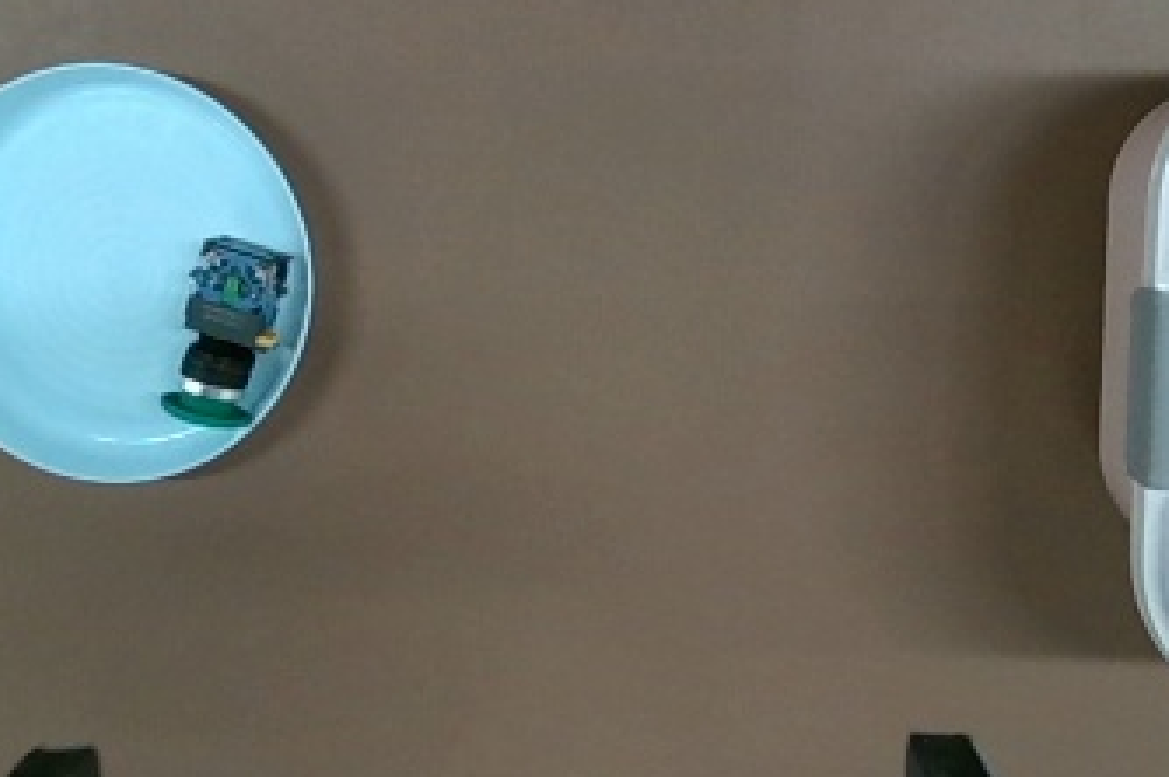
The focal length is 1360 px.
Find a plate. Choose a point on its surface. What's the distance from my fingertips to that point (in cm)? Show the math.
Where the fingertips would meet: pixel (513, 765), depth ≈ 16.4 cm
Plate: pixel (64, 211), depth ≈ 60.4 cm
Ahead = object depth - fingertip depth = 60.4 - 16.4 = 44.0 cm
Right of the fingertips ≈ -22.8 cm
Down from the fingertips ≈ -8.1 cm
Distance = √(ahead² + right² + down²) = √(44.0² + (-22.8)² + (-8.1)²) = 50.2 cm
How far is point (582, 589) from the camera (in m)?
0.614
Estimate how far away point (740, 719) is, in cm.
61.6
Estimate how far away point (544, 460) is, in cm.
60.7
